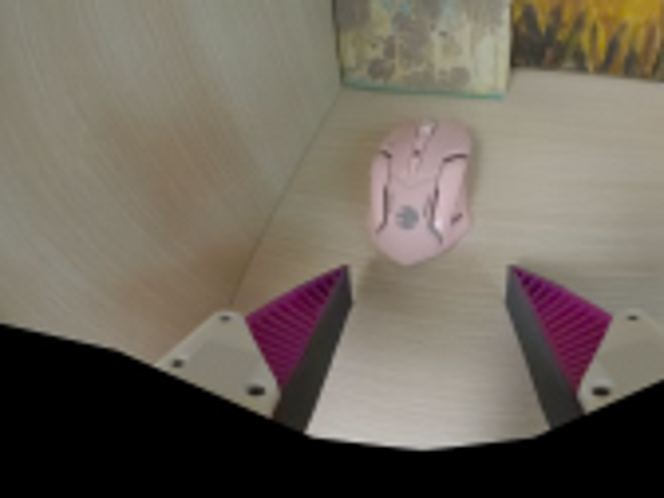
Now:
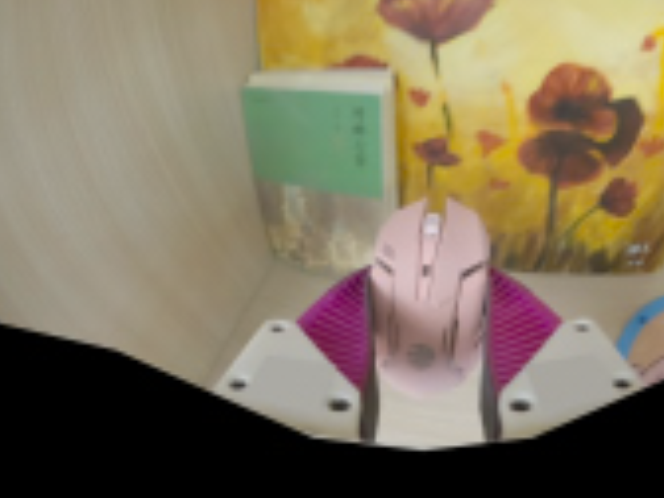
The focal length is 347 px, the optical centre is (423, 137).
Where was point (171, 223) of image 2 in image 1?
out of view
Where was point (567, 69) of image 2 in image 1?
out of view
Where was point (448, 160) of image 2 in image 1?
out of view
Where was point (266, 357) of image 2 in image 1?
on the gripper
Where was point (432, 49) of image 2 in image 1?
out of view
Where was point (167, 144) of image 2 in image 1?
out of view
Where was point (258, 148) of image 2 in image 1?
out of view
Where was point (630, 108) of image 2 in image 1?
out of view
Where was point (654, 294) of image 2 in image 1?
out of view
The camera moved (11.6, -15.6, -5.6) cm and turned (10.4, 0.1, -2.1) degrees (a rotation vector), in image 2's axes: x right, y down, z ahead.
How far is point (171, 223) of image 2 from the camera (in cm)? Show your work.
Same point in image 1: out of view, so can't triangulate
Depth by eye ≈ 25.2 cm
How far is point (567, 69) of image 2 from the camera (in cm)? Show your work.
Same point in image 1: out of view, so can't triangulate
Depth by eye ≈ 28.8 cm
